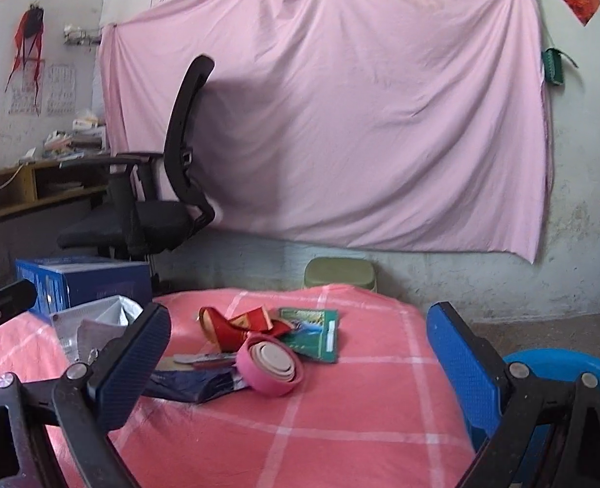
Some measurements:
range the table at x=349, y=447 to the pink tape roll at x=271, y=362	0.091 m
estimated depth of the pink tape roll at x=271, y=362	0.222 m
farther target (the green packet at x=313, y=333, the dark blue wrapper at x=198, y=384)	the green packet
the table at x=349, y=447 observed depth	0.161 m
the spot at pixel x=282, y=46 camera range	0.902 m
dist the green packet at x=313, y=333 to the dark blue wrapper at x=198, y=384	0.133 m
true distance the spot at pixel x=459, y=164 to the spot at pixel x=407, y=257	0.390 m
